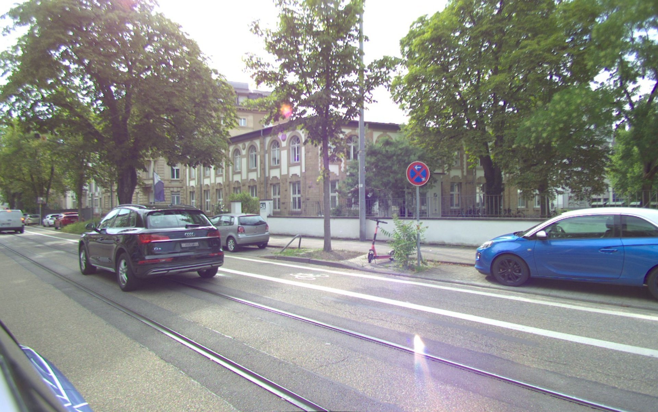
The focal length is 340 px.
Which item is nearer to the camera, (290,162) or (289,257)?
(289,257)

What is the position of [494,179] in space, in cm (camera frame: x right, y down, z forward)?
(1082, -160, 2178)

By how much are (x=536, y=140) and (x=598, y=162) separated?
10.6 feet

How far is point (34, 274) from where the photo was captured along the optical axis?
8431 millimetres

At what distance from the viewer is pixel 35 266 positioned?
980 centimetres

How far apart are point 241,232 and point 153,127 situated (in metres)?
16.1

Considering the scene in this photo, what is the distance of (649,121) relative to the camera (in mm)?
14140

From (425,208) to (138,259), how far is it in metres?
25.3

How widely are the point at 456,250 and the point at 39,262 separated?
13338mm

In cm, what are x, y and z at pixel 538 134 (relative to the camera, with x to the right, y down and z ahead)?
(979, -309, 1555)

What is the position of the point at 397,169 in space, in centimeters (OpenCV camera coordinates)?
(425, -197, 1985)

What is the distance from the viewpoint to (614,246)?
18.6ft

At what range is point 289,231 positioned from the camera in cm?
1801

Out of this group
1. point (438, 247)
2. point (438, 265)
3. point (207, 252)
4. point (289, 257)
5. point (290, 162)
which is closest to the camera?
point (207, 252)

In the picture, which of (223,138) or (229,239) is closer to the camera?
(229,239)

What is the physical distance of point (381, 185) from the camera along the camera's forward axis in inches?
780

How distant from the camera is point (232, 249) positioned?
5.99m

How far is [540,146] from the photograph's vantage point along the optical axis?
16.9 meters

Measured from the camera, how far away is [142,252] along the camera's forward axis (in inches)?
238

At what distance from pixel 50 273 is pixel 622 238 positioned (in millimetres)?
12272

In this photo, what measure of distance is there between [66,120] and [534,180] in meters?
27.4

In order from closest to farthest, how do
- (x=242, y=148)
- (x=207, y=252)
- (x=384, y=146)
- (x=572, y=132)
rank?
(x=207, y=252) < (x=572, y=132) < (x=384, y=146) < (x=242, y=148)

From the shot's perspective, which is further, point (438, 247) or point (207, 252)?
point (438, 247)
